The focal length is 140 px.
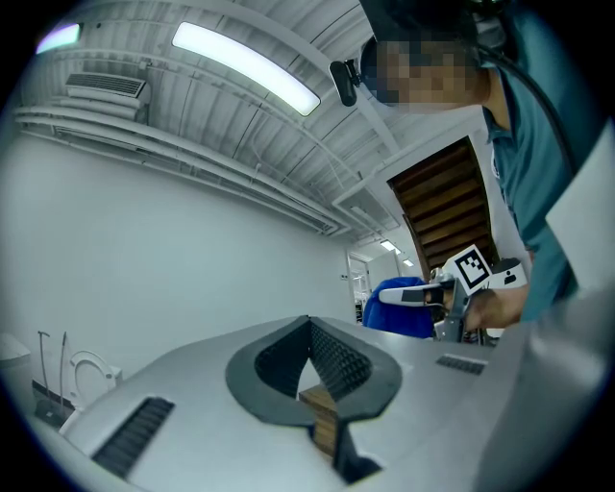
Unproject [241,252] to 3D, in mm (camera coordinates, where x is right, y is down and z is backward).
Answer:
(-748, 62, -1567)

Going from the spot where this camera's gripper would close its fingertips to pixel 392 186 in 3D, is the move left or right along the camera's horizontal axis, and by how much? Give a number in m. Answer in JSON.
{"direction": "right", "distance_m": 1.192}

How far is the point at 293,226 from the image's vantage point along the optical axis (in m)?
2.280

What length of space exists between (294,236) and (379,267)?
2.258 meters

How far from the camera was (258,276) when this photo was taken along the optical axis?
161.0 cm

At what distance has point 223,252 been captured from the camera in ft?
4.689

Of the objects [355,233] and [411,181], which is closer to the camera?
[411,181]

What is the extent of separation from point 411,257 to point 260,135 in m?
5.637

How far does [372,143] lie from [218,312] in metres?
2.504

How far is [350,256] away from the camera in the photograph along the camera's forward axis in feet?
10.356

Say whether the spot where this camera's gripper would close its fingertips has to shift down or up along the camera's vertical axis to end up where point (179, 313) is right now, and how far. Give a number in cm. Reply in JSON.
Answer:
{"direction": "down", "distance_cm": 53.0}

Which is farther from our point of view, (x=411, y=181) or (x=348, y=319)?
(x=348, y=319)

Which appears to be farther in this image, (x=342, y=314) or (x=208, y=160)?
(x=342, y=314)

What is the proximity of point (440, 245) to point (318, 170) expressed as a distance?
2493mm

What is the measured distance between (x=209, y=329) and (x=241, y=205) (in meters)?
1.475

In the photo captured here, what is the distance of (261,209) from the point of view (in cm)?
197.1

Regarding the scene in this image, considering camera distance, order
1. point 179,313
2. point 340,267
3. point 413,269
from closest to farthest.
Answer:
point 179,313 → point 340,267 → point 413,269

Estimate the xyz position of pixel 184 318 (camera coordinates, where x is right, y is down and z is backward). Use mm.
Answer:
(-1069, 628, -969)

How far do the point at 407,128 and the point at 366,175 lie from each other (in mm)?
838

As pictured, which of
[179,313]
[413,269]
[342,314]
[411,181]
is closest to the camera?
[179,313]

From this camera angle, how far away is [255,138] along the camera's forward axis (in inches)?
54.08

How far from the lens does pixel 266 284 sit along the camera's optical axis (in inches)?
64.32

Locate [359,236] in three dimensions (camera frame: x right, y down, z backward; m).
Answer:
(1.242, -0.237, -3.330)

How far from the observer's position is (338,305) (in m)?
2.328

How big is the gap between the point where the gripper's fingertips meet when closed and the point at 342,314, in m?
2.519

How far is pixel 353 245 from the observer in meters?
3.393

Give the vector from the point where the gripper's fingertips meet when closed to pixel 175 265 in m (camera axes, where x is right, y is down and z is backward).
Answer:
(-1.225, 0.121, -0.953)
